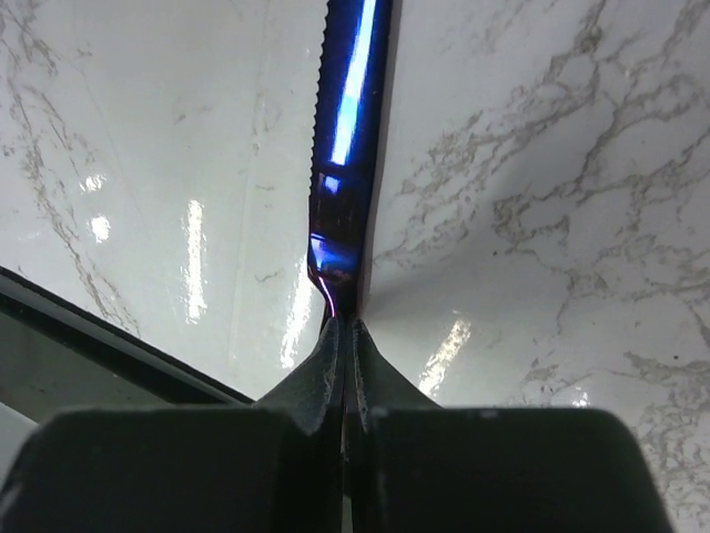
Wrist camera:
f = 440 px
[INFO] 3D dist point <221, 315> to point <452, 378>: 98 mm
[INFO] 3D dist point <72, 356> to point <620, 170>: 282 mm
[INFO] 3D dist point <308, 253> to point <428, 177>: 48 mm
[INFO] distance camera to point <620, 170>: 102 mm
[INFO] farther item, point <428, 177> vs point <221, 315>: Point <221, 315>
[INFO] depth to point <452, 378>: 155 mm
